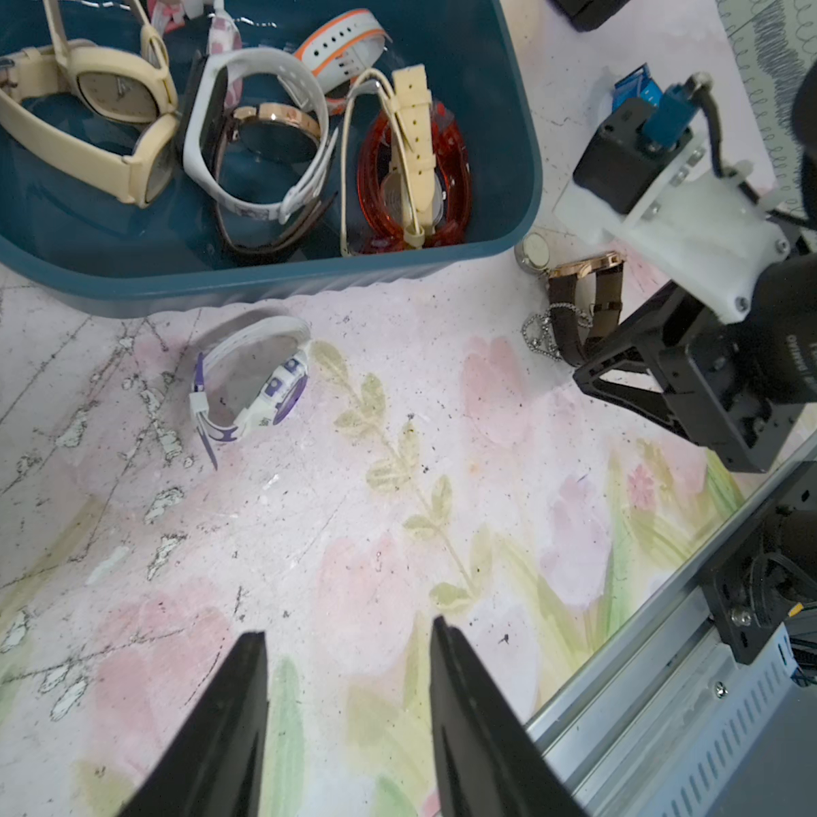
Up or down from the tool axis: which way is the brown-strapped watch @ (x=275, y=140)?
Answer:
up
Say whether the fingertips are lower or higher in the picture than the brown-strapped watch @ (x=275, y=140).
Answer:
lower
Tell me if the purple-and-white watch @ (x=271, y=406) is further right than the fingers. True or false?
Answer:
false
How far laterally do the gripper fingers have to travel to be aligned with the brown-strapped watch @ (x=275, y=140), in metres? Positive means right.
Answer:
-0.037
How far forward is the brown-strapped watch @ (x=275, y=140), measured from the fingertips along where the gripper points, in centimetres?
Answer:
19.6
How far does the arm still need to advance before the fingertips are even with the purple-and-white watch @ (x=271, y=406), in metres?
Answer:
0.109
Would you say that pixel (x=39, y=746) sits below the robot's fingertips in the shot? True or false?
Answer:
true
